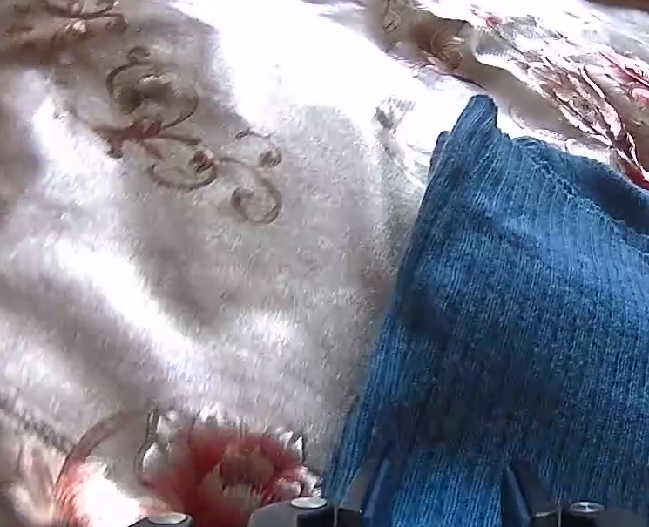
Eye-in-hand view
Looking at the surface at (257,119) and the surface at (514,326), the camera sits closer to the surface at (514,326).
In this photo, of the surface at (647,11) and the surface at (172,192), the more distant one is the surface at (647,11).
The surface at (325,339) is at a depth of 0.196 metres.
